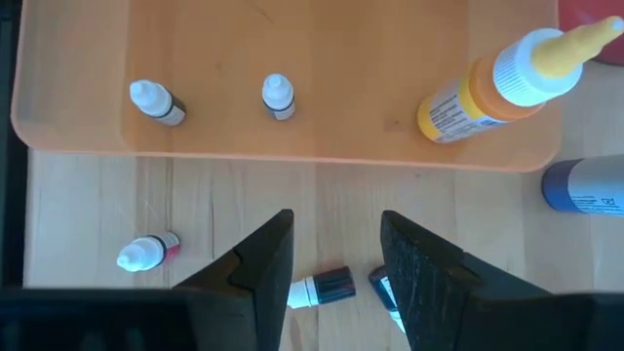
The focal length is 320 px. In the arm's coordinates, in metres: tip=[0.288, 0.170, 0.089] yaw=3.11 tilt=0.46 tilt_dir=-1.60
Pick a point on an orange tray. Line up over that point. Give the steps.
Orange tray: at (367, 54)
Going straight down, the gripper lands at: (328, 218)
Gap right in the picture ≈ 0.026 m
Gap up in the picture ≈ 0.112 m
Picture right, in the arm's axes = (cos(yaw), sin(yaw)) = (cos(3.11), sin(3.11)) = (-1.000, 0.032)
Picture up, in the arm's axes = (-sin(yaw), cos(yaw)) = (-0.032, -1.000)
Move = gap right × picture right + gap up × picture up = 0.026 × (-1.000, 0.032) + 0.112 × (-0.032, -1.000) = (-0.030, -0.111) m
Target = tip + move = (0.288, 0.170) + (-0.030, -0.111) = (0.258, 0.059) m
Distance to move = √((-0.030)² + (-0.111)²) = 0.115 m
Lined up before the move (within 0.02 m)? 0.115 ≥ 0.02, so no
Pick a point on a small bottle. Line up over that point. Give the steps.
Small bottle: at (157, 102)
Going straight down, the gripper lands at: (328, 218)
Gap right in the picture ≈ -0.094 m
Gap up in the picture ≈ 0.063 m
Picture right, in the arm's axes = (cos(yaw), sin(yaw)) = (cos(3.11), sin(3.11)) = (-1.000, 0.032)
Picture up, in the arm's axes = (-sin(yaw), cos(yaw)) = (-0.032, -1.000)
Move = gap right × picture right + gap up × picture up = -0.094 × (-1.000, 0.032) + 0.063 × (-0.032, -1.000) = (0.092, -0.066) m
Target = tip + move = (0.288, 0.170) + (0.092, -0.066) = (0.380, 0.104) m
Distance to move = √(0.092² + (-0.066)²) = 0.113 m
Lined up before the move (within 0.02 m)? 0.113 ≥ 0.02, so no
